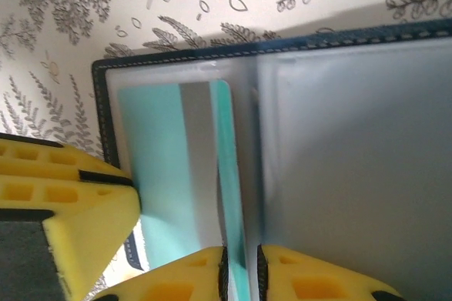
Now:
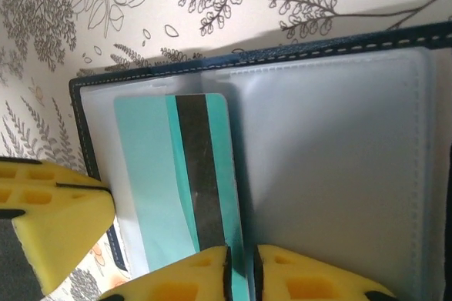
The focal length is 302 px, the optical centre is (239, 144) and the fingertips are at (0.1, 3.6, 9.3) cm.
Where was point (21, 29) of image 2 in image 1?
out of view
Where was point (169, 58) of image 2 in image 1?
[230, 35]
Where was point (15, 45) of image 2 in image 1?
[28, 14]
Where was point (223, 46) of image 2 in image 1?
[302, 24]
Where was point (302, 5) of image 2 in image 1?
out of view
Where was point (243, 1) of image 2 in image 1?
out of view
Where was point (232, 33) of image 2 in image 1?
[318, 10]
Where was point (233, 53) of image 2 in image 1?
[315, 33]
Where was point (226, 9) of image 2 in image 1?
out of view
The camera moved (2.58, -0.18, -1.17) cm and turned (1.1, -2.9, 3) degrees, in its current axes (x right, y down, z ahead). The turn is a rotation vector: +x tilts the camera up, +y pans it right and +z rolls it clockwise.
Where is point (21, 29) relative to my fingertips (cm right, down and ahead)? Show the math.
Same point in image 1: out of view, so can't triangulate
Estimated depth ≈ 16.9 cm
Right of the camera ≈ -12.4 cm
Down from the camera ≈ -6.5 cm
From the fingertips = (right, down, depth) - fingertips = (-12.4, -6.5, 16.9) - (0.1, 3.6, 9.3) = (-12.5, -10.1, 7.6) cm
Between the fingers? no
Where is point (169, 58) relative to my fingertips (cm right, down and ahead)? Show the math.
Same point in image 1: (230, 35)
Lens distortion: small
Corrected for the turn = (230, 35) rotated by (-1.1, 2.9, -3) degrees = (240, 42)
Disparity in x = 240 - 169 = 71 px
Pixels from centre = 240 - 239 = 1 px
Depth = (focal length · move right - pixels from centre · move ahead) / disparity = (302 · 2.58 - 1 · (-1.17)) / 71 = (779.16 - (-1.17)) / 71 = 780.33 / 71 = 11.0 cm
Right of the camera = (x - centre x) · depth / focal length = (169 - 239) · 11.0 / 302 = -2.5 cm
Down from the camera = (y - centre y) · depth / focal length = (58 - 144) · 11.0 / 302 = -3.1 cm
From the fingertips = (right, down, depth) - fingertips = (-2.5, -3.1, 11.0) - (0.1, 3.6, 9.3) = (-2.6, -6.7, 1.7) cm
Between the fingers? no
